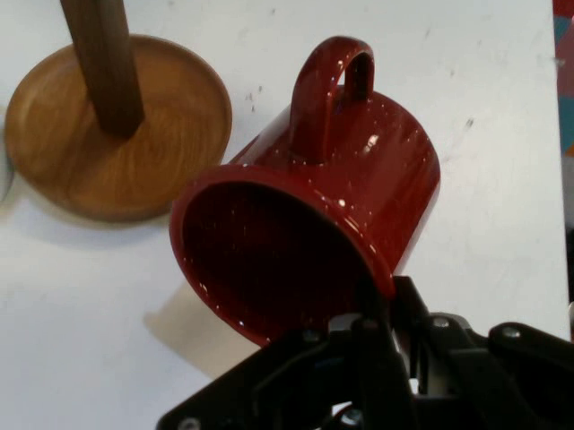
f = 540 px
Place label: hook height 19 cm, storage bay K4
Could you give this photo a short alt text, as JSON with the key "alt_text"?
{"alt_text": "A black gripper at the rim of a tilted red mug, beside a wooden stand on a white surface"}
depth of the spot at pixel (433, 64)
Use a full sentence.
The camera's distance to the spot at pixel (433, 64) comes out to 441 millimeters.
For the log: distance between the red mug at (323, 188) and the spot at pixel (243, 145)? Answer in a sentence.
The red mug at (323, 188) and the spot at pixel (243, 145) sit about 233 millimeters from each other.
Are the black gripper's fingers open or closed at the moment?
The gripper looks closed on the rim of the mug.
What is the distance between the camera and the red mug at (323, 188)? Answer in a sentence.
Seen from the camera, the red mug at (323, 188) lies at a depth of 162 millimeters.
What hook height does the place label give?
The label gives a hook height of 19 cm.
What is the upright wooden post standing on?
The post is standing on a round wooden base.
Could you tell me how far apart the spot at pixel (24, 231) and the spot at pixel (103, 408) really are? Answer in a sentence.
Between the spot at pixel (24, 231) and the spot at pixel (103, 408), the distance is 123 millimeters.
